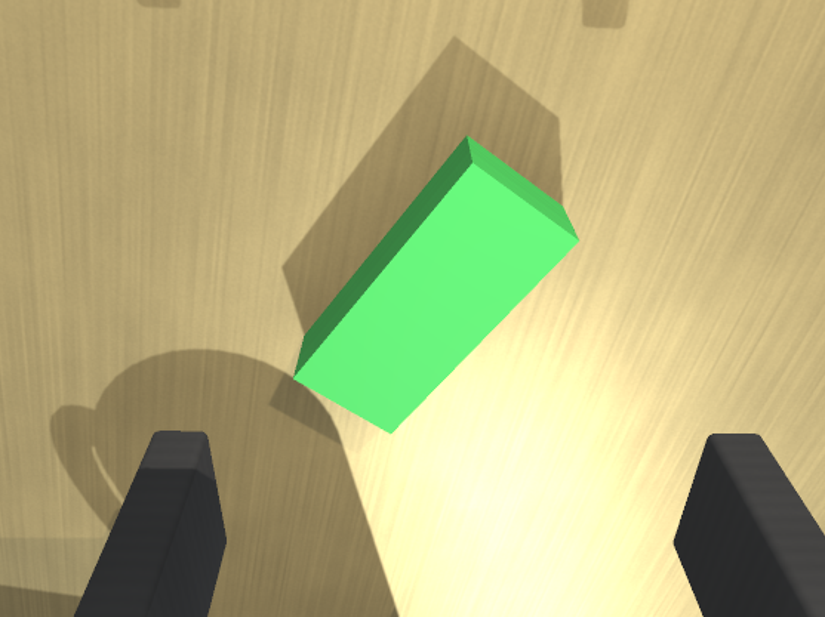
- Based on the wrist camera, what up or down move of the end effector aligns it with the block? Answer in meters.
= up 0.009
- Distance and direction, both horizontal and vertical, from the gripper's aim to point <298, 40>? Answer in meters.
= left 0.030; up 0.058
- Robot, how far forward along the gripper's axis is the block from your fingertips? Answer in meters. Leave out the unit.
= 0.048
- What's the straight-line gap from fingertip to point <142, 311>? Answer in meters. Leave out the unit.
= 0.102
- Looking at the image, how far left or right of the fingertips is the block? Answer in meters.
= left 0.001
